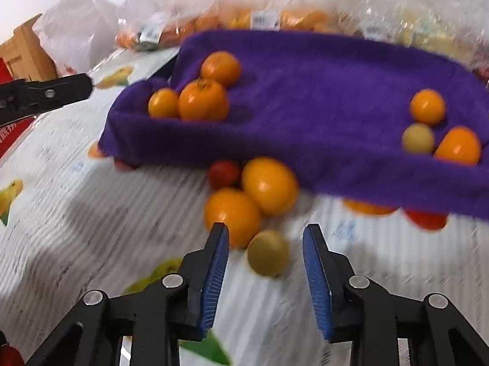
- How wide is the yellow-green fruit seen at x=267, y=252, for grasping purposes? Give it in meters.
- About 0.024 meters.
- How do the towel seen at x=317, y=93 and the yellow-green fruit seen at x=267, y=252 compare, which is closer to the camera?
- The yellow-green fruit.
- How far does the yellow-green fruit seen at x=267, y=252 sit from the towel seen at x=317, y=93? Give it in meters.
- About 0.178 meters.
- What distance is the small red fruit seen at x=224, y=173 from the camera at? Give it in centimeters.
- About 17.5 centimeters.
